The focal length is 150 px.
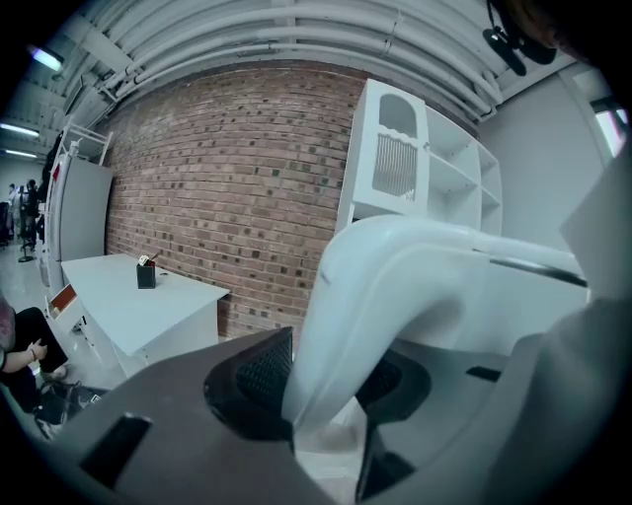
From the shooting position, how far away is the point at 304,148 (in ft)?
2.563

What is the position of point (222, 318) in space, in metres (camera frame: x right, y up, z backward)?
(-0.619, -0.438, -0.861)

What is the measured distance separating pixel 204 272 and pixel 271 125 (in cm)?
102.8

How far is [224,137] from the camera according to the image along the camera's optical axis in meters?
0.750

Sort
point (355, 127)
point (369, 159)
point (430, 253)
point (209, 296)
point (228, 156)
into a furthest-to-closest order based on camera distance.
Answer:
point (228, 156) > point (209, 296) > point (355, 127) > point (369, 159) > point (430, 253)

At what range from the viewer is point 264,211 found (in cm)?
81.0

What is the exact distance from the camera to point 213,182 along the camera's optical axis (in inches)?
30.68

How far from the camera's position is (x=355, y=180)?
48.6 centimetres

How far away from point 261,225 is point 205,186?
46.6 cm

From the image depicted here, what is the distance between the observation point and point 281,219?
2.683 feet

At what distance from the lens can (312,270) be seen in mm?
852

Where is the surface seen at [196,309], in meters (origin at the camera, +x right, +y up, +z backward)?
(-0.535, -0.254, -0.543)

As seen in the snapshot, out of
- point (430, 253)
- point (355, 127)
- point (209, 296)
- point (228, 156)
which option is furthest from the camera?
point (228, 156)

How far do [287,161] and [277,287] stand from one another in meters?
0.745

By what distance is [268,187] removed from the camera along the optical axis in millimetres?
797

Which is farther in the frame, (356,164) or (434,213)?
(434,213)

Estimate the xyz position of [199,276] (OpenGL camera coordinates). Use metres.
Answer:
(-0.753, -0.157, -0.830)

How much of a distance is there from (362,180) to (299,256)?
20.44 inches

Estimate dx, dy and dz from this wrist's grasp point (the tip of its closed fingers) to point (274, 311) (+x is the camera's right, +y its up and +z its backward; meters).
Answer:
(-0.262, -0.307, -0.758)

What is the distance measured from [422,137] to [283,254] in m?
0.900

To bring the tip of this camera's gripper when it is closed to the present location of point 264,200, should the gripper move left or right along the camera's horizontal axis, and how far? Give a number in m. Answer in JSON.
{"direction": "left", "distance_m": 0.300}

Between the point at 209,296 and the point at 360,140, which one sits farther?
the point at 209,296

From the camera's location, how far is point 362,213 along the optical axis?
0.626m

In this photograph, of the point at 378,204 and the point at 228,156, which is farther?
the point at 228,156

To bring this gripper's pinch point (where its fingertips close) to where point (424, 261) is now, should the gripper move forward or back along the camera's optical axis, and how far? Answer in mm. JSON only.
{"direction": "back", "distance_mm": 60}

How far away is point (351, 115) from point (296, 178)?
0.587 metres

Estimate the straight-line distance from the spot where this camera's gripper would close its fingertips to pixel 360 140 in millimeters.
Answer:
631
